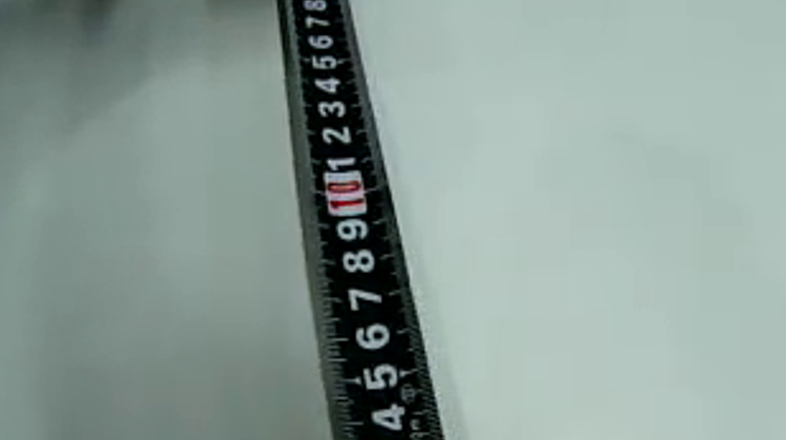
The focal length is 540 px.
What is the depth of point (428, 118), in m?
0.158
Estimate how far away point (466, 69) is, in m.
0.163
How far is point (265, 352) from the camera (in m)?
0.139
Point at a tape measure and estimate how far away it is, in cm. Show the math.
Pixel: (372, 349)
Edges: (312, 285), (404, 266)
Span in the image = √((404 − 312)² + (285 − 266)²) = 94 px
Physical span ≈ 2.2 cm
Distance from the camera = focal length × physical span / span in the image = 540 × 2.2 / 94 = 12.6 cm
